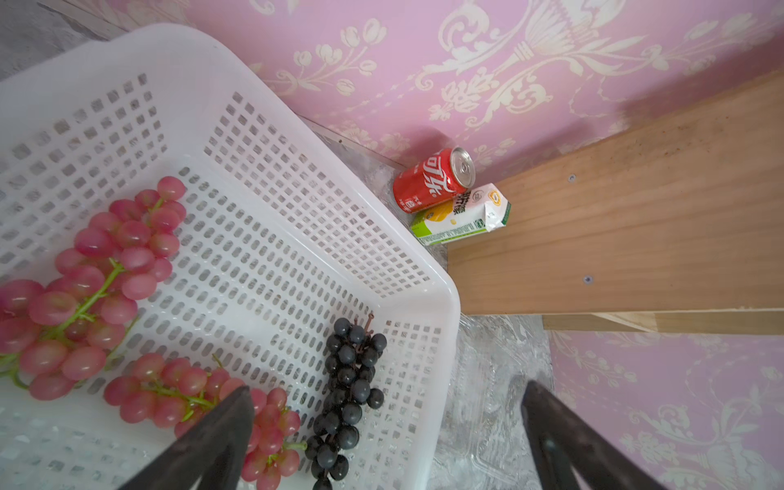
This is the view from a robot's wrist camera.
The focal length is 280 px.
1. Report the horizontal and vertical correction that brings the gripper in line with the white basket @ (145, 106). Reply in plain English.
168 mm left and 80 mm up should do it.
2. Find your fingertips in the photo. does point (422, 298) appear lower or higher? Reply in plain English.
Point (422, 298) is higher in the photo.
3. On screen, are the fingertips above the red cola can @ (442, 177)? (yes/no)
No.
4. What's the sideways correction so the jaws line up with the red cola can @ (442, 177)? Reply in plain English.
70 mm right or so.
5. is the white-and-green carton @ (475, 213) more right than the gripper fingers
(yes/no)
Yes
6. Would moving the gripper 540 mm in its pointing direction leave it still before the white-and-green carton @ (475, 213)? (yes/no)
No
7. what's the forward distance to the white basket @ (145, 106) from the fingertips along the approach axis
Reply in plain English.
146 mm ahead.
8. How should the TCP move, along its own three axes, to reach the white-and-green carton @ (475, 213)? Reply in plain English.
In the end effector's frame, the offset from the fingertips to the white-and-green carton @ (475, 213) is 115 mm right, 47 mm down and 281 mm forward.
